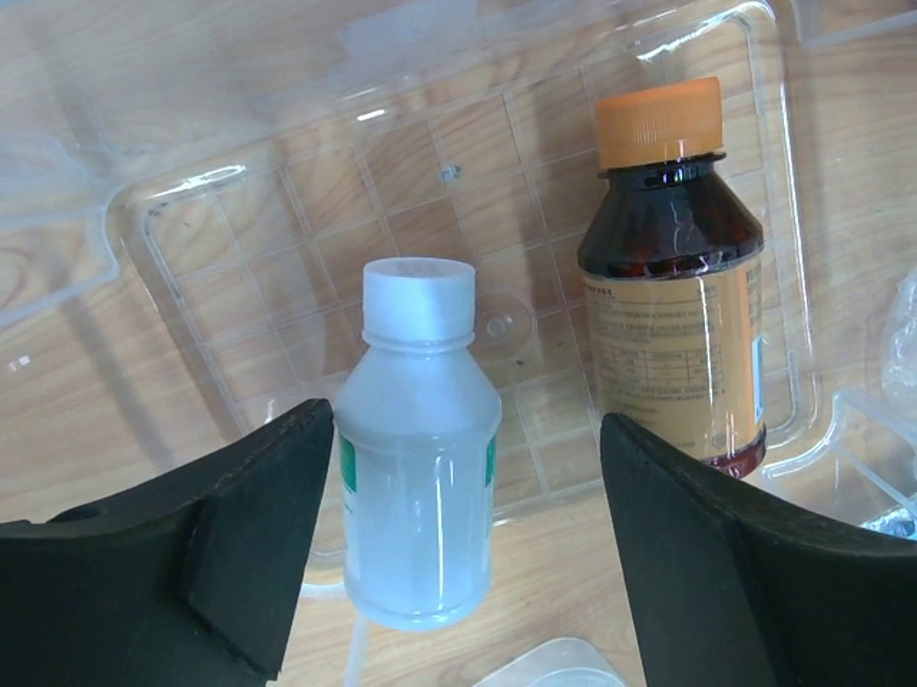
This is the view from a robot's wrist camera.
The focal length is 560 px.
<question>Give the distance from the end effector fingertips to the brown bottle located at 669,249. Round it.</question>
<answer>It's 0.07 meters.</answer>
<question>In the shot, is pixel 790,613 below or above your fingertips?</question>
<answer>In the shot, pixel 790,613 is below the fingertips.</answer>
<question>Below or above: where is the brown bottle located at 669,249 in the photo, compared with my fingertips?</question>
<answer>The brown bottle located at 669,249 appears above the fingertips in the photo.</answer>
